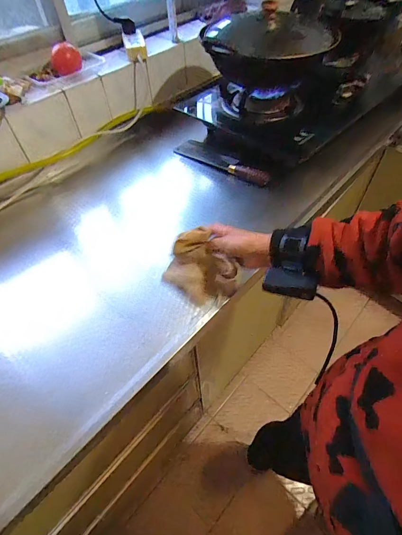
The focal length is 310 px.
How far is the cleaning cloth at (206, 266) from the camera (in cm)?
52.0
